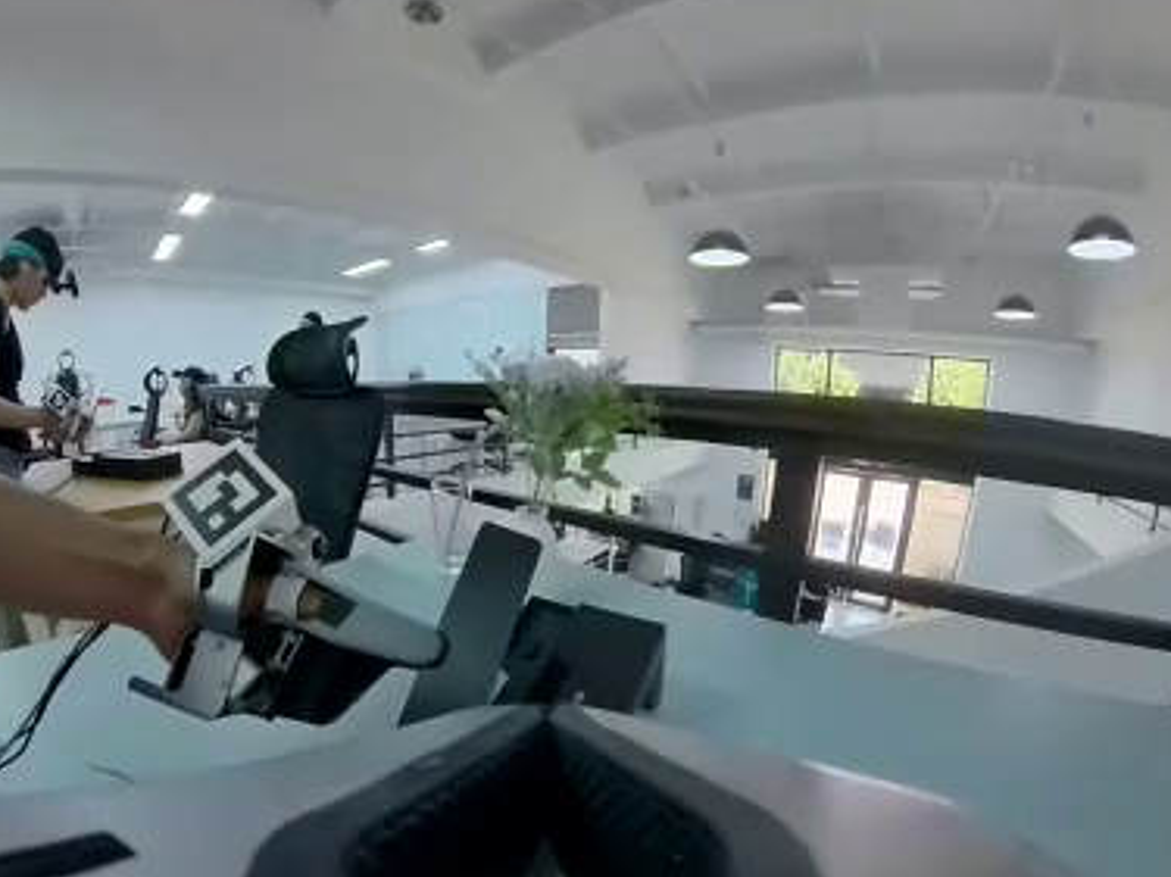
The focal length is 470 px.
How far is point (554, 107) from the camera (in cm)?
388.1
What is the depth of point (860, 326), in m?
5.53
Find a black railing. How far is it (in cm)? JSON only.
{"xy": [797, 432], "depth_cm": 56.9}
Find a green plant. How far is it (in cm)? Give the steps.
Position in the image: (563, 410)
Opposite edges: (504, 430), (644, 400)
Apparent span = √((644 - 504)² + (430 - 400)²) = 143 px
True span ≈ 17.1 cm
Depth = focal length · true span / apparent span = 470 · 17.1 / 143 = 56.2 cm
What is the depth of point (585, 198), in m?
4.68
